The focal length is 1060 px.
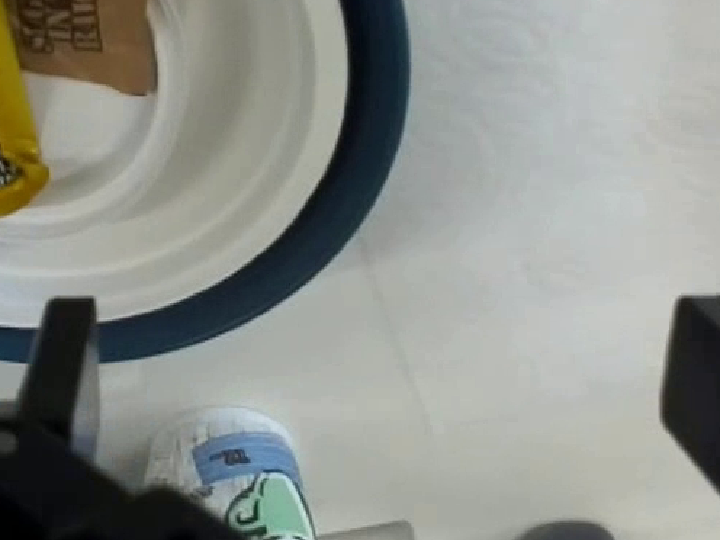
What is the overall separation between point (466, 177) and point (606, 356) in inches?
4.23

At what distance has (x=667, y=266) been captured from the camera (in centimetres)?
39.6

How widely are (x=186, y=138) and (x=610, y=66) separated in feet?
0.43

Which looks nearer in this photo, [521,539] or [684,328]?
[684,328]

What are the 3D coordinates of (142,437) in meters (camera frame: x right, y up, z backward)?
(-0.088, -0.068, -0.426)

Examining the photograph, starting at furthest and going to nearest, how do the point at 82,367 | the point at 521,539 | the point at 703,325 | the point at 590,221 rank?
the point at 521,539 → the point at 590,221 → the point at 703,325 → the point at 82,367

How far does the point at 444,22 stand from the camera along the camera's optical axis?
1.037 ft

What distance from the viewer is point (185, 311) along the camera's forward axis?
29.6cm

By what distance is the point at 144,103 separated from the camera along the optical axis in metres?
0.29

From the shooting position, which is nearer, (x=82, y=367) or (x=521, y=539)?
(x=82, y=367)

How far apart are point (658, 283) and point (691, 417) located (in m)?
0.24

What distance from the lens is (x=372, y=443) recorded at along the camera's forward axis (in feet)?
1.46

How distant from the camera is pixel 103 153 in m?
0.30

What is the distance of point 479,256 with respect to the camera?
0.38m

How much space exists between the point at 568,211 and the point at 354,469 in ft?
0.49

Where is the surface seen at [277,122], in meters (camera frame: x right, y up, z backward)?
(-0.022, 0.039, -0.278)

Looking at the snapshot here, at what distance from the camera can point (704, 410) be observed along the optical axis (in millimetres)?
159
